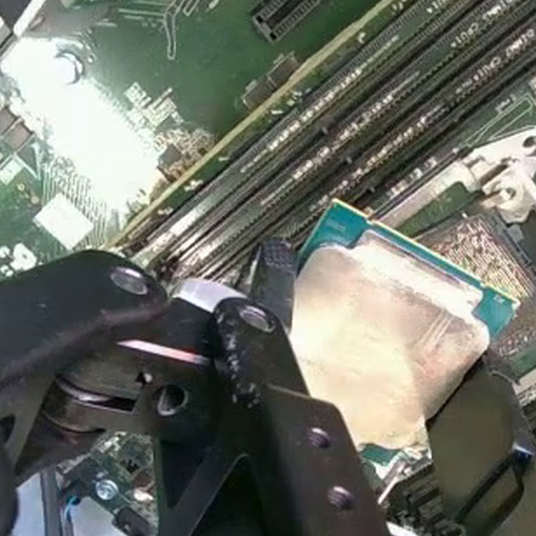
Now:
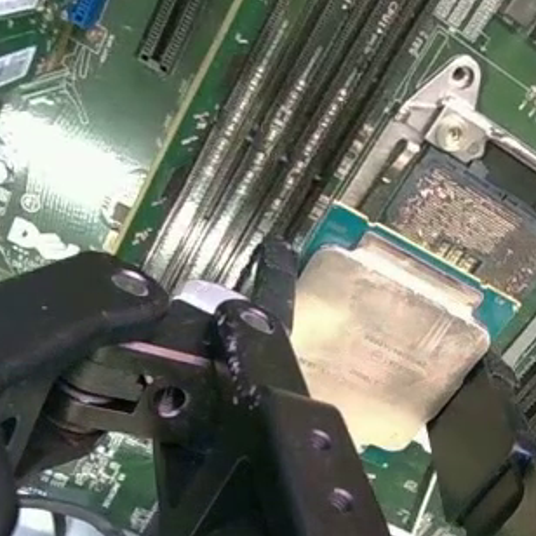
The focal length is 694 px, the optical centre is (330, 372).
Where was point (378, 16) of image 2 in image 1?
[480, 65]
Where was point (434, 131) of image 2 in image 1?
[491, 185]
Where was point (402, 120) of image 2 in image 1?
[467, 165]
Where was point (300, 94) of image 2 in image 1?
[384, 107]
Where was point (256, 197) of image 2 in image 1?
[307, 187]
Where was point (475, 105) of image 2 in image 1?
[534, 175]
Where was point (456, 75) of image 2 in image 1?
[527, 142]
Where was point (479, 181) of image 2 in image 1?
[512, 243]
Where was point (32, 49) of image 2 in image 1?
out of view
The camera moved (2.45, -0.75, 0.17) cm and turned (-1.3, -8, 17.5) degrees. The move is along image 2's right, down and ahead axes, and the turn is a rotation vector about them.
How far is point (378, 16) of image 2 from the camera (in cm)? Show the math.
Match in image 1: (480, 65)
Lens distortion: small
Corrected for the turn = (480, 65) rotated by (1.3, 8, -17.5) degrees = (478, -11)
Parallax in x = 478 - 378 = 100 px
Pixels from centre = 478 - 330 = 148 px
Depth = (focal length * move right - pixels from centre * move ahead) / parallax = (694 * 2.45 - 148 * 0.17) / 100 = (1700.3 - 25.16) / 100 = 1675.14 / 100 = 16.8 cm
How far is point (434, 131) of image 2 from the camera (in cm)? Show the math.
Match in image 1: (491, 185)
Lens distortion: small
Corrected for the turn = (491, 185) rotated by (1.3, 8, -17.5) degrees = (527, 104)
Parallax in x = 527 - 434 = 93 px
Pixels from centre = 527 - 330 = 197 px
Depth = (focal length * move right - pixels from centre * move ahead) / parallax = (694 * 2.45 - 197 * 0.17) / 93 = (1700.3 - 33.49) / 93 = 1666.81 / 93 = 17.9 cm
